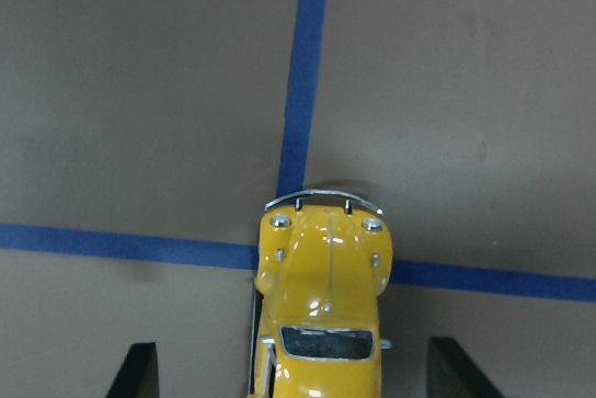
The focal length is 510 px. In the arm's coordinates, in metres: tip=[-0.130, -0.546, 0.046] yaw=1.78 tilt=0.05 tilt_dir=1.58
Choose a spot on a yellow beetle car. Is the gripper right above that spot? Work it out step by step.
Yellow beetle car: at (325, 246)
Where the gripper would land: (288, 361)
Offset right in the picture ≈ 0.014 m
Offset up in the picture ≈ 0.035 m
Picture right, in the arm's axes = (cos(yaw), sin(yaw)) = (cos(1.78), sin(1.78)) = (-0.208, 0.978)
Picture up, in the arm's axes = (-sin(yaw), cos(yaw)) = (-0.978, -0.208)
Move = offset right × picture right + offset up × picture up = 0.014 × (-0.208, 0.978) + 0.035 × (-0.978, -0.208) = (-0.037, 0.006) m
New position = tip + move = (-0.130, -0.546) + (-0.037, 0.006) = (-0.167, -0.540) m
Distance to move = √((-0.037)² + 0.006²) = 0.037 m
Lined up (within 0.02 m)? 0.037 ≥ 0.02, so no
